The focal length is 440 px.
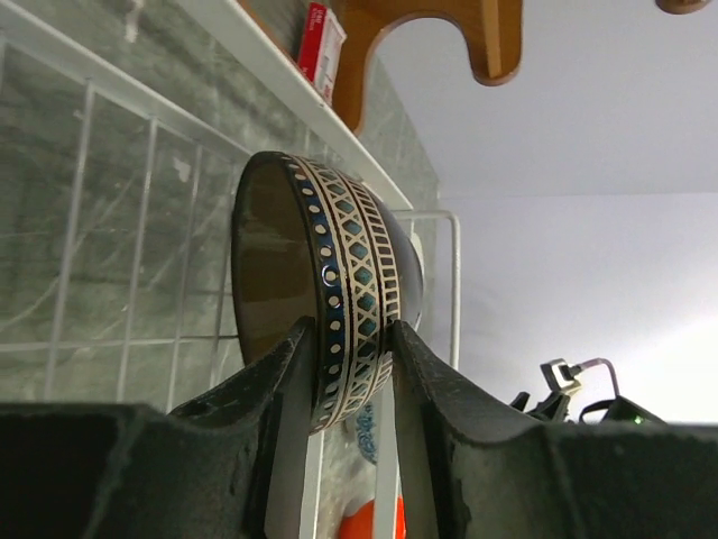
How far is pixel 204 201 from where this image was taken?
0.26 m

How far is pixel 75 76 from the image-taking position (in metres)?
0.14

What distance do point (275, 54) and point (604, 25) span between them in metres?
0.50

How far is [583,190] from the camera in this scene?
3.043ft

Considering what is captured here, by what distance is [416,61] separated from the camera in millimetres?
575

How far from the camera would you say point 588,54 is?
52.2 cm

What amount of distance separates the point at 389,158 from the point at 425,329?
424 millimetres

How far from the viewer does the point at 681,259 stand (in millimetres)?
863

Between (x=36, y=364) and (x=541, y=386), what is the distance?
3.028 ft

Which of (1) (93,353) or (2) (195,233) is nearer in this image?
(1) (93,353)

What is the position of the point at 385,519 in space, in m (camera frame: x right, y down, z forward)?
(0.017, 0.151, 0.267)

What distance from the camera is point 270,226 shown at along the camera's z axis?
0.16 metres

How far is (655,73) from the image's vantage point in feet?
1.78

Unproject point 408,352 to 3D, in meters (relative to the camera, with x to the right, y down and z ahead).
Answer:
(0.013, 0.021, 0.116)

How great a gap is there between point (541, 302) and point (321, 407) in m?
0.90

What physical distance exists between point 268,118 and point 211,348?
0.564 ft

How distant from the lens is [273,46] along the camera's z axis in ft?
0.41

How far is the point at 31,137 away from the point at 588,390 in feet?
3.19

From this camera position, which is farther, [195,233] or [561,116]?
[561,116]

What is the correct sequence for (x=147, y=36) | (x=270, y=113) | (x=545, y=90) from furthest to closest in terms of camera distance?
(x=545, y=90) → (x=270, y=113) → (x=147, y=36)

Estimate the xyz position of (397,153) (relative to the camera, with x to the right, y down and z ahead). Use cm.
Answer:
(6.0, -18.0, 66.4)

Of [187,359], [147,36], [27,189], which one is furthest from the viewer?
[187,359]

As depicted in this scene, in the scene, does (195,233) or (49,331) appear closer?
(49,331)
